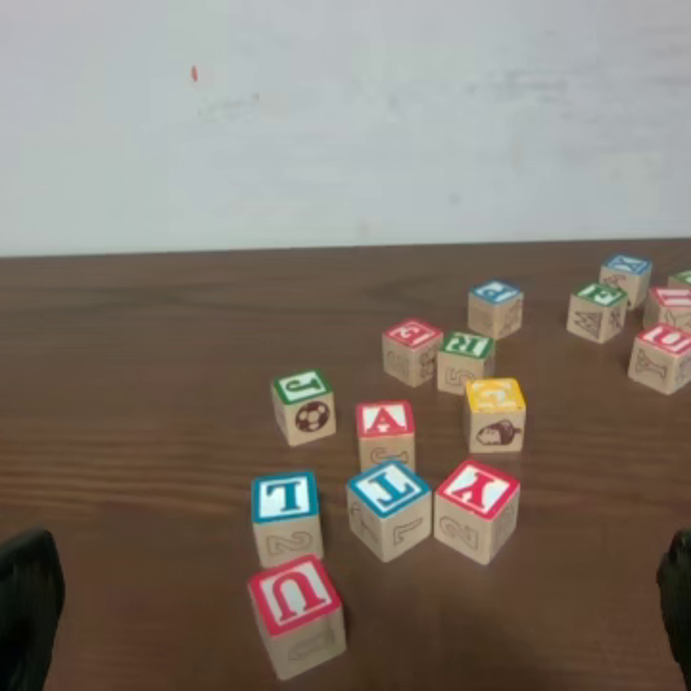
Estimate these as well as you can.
the block seen at column 476, row 501 - width - 1.6 inches
the red-faced cube seen at column 665, row 346 observed depth - 14.9 inches
the block seen at column 476, row 501 distance from lens - 11.1 inches
